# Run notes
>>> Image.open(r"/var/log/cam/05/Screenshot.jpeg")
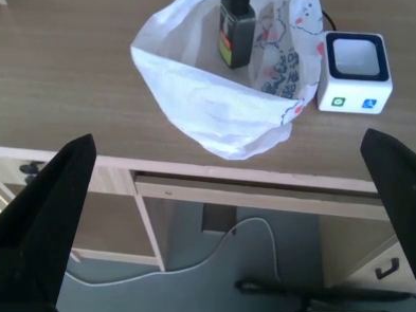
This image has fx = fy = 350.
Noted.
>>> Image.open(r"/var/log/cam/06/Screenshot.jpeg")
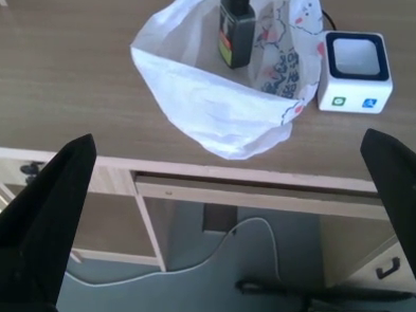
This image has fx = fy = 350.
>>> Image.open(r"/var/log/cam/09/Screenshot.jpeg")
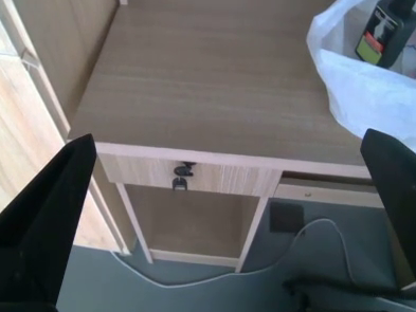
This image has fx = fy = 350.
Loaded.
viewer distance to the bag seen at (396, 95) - 44.3 centimeters.
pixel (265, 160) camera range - 49.4 centimeters.
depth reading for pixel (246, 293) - 106.7 centimeters.
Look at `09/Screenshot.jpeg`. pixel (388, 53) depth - 56.3 centimeters.
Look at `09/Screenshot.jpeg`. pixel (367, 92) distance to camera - 44.8 centimeters.
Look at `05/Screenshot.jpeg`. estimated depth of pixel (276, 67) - 57.7 centimeters.
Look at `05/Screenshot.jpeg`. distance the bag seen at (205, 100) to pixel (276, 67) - 19.8 centimeters.
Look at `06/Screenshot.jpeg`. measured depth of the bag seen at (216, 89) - 42.6 centimeters.
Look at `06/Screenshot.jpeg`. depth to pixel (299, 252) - 113.7 centimeters.
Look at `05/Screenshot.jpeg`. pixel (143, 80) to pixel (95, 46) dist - 12.4 centimeters.
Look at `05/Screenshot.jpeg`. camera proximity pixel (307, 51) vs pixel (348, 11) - Pixel (307, 51).
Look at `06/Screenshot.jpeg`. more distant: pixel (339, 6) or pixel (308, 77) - Pixel (339, 6).
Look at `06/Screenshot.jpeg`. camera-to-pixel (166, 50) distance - 52.7 centimeters.
